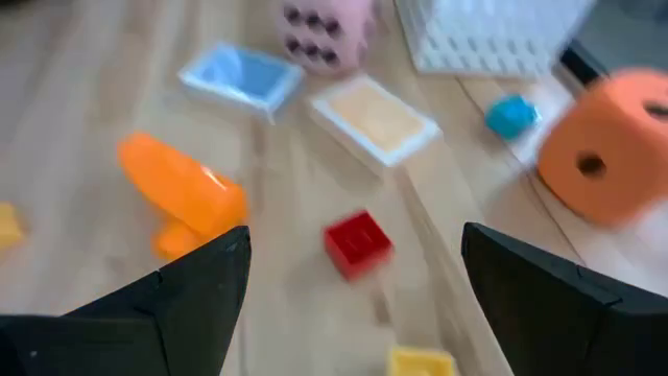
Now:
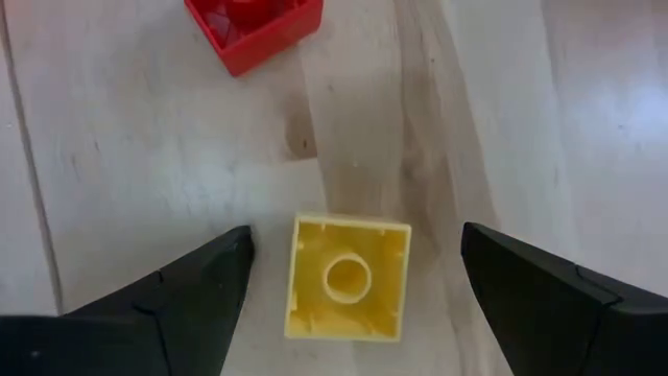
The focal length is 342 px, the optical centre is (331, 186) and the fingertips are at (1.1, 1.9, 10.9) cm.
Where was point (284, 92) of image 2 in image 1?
[372, 291]
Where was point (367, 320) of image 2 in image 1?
out of view
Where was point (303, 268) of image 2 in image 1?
out of view
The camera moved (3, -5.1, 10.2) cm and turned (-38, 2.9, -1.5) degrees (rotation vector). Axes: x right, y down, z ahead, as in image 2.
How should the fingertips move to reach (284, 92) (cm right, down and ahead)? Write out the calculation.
Same point in image 1: (372, 291)
Lens distortion: small
Without the rotation = (372, 291) rotated by (38, -2.9, 1.5) degrees = (355, 56)
Shift in x = 355 - 284 = 71 px
Pixels from centre = 355 - 331 = 24 px
Depth = (focal length × move right - pixels from centre × move ahead) / shift = (342 × 3 - 24 × 10.2) / 71 = (1026 - 244.8) / 71 = 781.2 / 71 = 11.0 cm
Right of the camera = (x - centre x) × depth / focal length = (284 - 331) × 11.0 / 342 = -1.5 cm
Down from the camera = (y - centre y) × depth / focal length = (92 - 186) × 11.0 / 342 = -3.0 cm
Offset = (right, down, depth) - fingertips = (-1.5, -3.0, 11.0) - (1.1, 1.9, 10.9) = (-2.6, -4.9, 0.1) cm
Would the fingertips close on that exact spot? no
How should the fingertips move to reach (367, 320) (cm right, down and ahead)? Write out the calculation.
Same point in image 1: out of view, so can't triangulate
Estimated depth ≈ 9.7 cm
Right of the camera = (x - centre x) × depth / focal length = (367 - 331) × 9.7 / 342 = 1.0 cm
Down from the camera = (y - centre y) × depth / focal length = (320 - 186) × 9.7 / 342 = 3.8 cm
Offset = (right, down, depth) - fingertips = (1.0, 3.8, 9.7) - (1.1, 1.9, 10.9) = (-0.1, 1.9, -1.2) cm
Would the fingertips close on that exact spot? maybe
